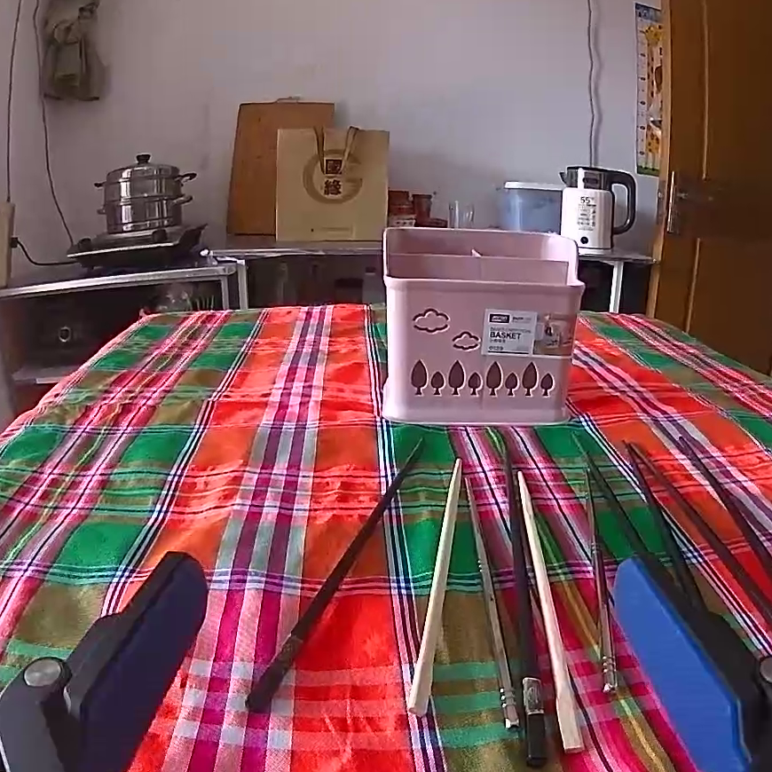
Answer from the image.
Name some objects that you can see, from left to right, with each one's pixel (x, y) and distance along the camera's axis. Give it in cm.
wooden cutting board: [251, 207], 159.3 cm
black paintbrush: [259, 697], 17.9 cm
brown paper bag: [332, 183], 140.4 cm
white chopstick: [419, 695], 18.6 cm
pink plastic basket: [482, 324], 39.0 cm
black paintbrush: [532, 714], 17.4 cm
white chopstick: [570, 735], 16.6 cm
electric kettle: [587, 195], 132.4 cm

